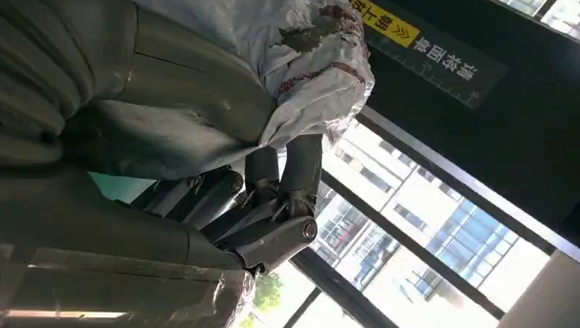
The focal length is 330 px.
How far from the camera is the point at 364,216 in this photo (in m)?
2.710

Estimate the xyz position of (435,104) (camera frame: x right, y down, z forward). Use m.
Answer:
(0.130, -0.054, 0.292)

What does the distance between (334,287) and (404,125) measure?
2.540m

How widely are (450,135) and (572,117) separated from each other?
95mm

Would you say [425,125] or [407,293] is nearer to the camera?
[425,125]

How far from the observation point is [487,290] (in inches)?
92.76

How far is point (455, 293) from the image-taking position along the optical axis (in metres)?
2.412

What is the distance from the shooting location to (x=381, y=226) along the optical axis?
264.8cm

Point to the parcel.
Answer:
(299, 52)

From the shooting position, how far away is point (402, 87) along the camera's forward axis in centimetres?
30.0

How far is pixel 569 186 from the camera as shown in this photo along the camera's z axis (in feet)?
0.858

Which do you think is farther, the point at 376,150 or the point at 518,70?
the point at 376,150

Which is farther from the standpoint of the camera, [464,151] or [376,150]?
[376,150]

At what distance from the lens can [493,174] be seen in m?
0.274

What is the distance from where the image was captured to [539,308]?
6.785 ft

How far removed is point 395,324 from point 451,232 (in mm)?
829

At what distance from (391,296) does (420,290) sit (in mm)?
221

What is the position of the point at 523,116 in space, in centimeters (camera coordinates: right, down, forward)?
(19.9, -4.1, 27.5)
